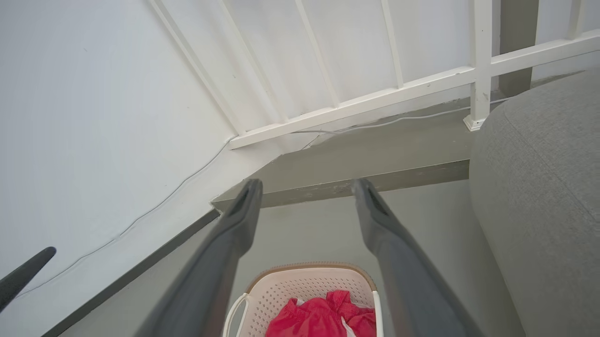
[request] the spot at [175, 43] or the spot at [114, 283] nearer to camera
[reply] It's the spot at [175, 43].
[request] Where along the depth axis is the spot at [126, 51], counting from the camera? (Unit: centimeters) Roughly is fine.
[reply] 68 cm.
[request] Give the depth of the spot at [358, 239] relative to the camera. (Unit: centimeters) Roughly is fine.
[reply] Maybe 62 cm.
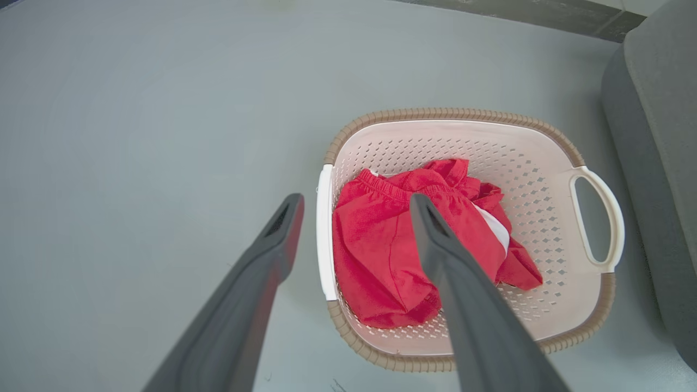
[request] the spot at [399, 18] or the spot at [72, 123] nearer to camera
[reply] It's the spot at [72, 123].
[request] Where along the depth axis is the spot at [494, 145], counting from the camera? (Unit: centimeters) Roughly is fine.
[reply] 32 cm.
[request] Give the depth of the spot at [233, 367] relative to the camera. (Unit: centimeters) Roughly is fine.
[reply] Maybe 6 cm.
